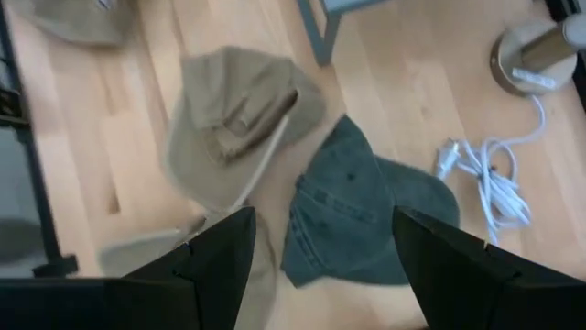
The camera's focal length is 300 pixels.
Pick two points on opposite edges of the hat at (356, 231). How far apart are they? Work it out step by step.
Actual span ≈ 16.8 cm
Edge pixels: (325, 275), (403, 165)
Span in pixels = sqrt((403 - 325)^2 + (275 - 165)^2) = 135 px
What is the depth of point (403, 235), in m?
0.097
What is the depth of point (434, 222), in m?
0.088
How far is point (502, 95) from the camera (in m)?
0.389
